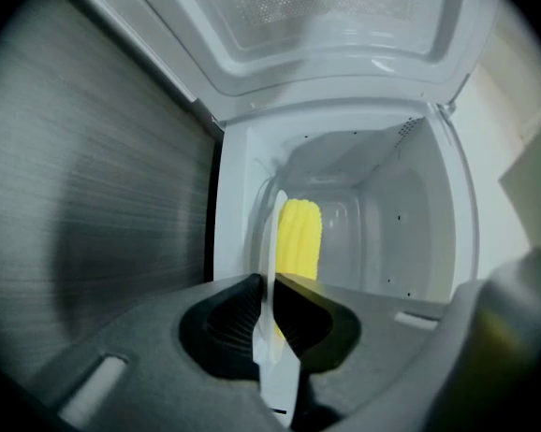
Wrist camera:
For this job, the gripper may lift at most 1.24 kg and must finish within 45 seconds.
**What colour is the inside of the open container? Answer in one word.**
White

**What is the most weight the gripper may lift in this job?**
1.24 kg

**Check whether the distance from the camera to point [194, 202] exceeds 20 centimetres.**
Nope.

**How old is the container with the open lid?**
The photo can't tell its age.

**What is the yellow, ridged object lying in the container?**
It looks like a piece of corn.

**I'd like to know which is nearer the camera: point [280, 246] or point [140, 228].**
Point [140, 228].

